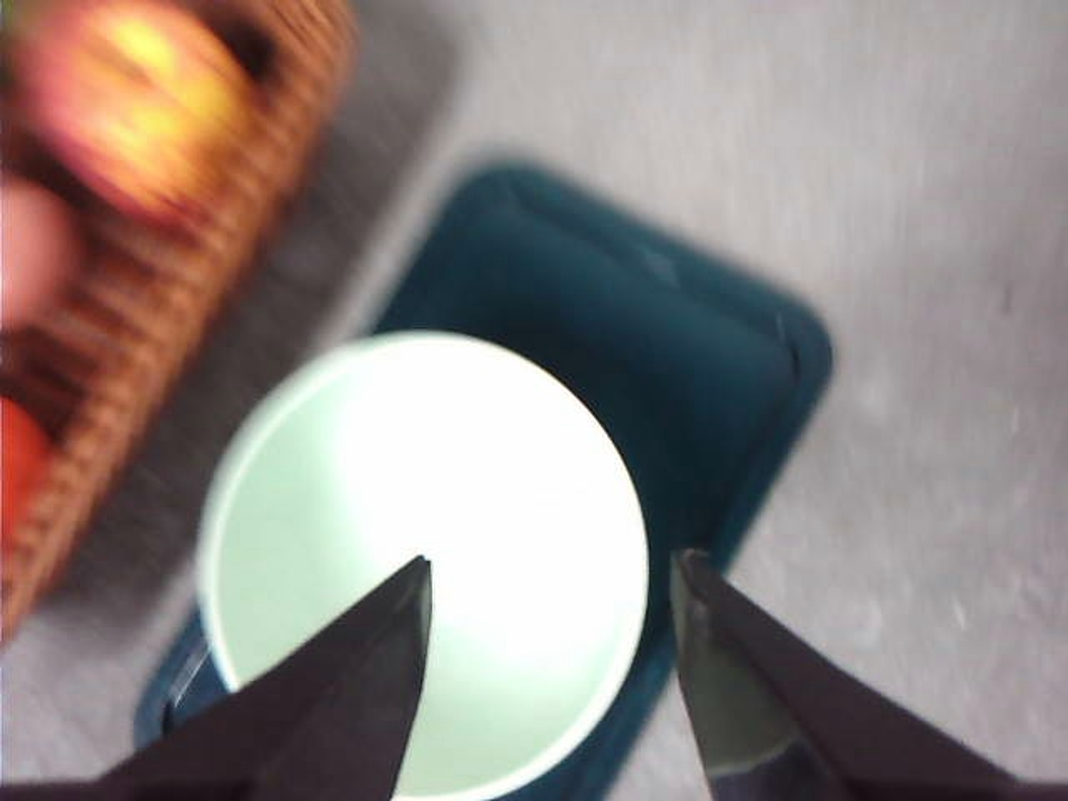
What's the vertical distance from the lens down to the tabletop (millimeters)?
approx. 281 millimetres
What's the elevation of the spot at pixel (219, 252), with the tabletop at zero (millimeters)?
approx. 58 millimetres
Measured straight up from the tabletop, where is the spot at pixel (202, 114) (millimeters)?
approx. 66 millimetres
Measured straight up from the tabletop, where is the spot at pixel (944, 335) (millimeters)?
approx. 0 millimetres
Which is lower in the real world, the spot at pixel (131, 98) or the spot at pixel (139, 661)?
the spot at pixel (139, 661)
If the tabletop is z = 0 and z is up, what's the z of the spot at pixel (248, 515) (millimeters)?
approx. 60 millimetres
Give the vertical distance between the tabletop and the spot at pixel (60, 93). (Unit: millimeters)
approx. 80 millimetres
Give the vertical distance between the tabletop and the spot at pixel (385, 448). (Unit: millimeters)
approx. 36 millimetres
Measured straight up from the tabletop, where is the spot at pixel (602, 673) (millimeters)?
approx. 61 millimetres
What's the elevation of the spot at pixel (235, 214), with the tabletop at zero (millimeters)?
approx. 60 millimetres
